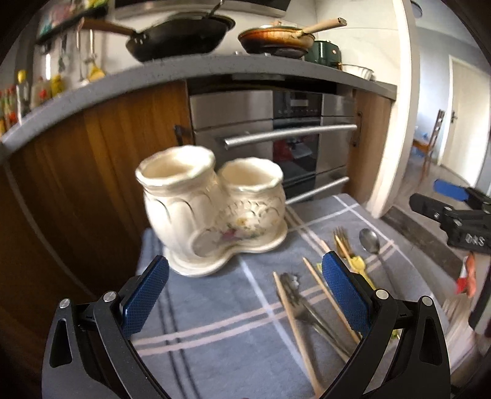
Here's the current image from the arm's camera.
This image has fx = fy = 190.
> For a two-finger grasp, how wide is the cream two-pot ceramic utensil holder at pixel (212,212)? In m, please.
0.158 meters
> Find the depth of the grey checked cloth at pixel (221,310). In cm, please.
20.4 centimeters
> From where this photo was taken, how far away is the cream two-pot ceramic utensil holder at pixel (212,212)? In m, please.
0.191 meters
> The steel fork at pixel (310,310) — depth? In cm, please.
19.6 centimeters
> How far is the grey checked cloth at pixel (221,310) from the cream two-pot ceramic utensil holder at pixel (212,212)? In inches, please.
4.8 inches
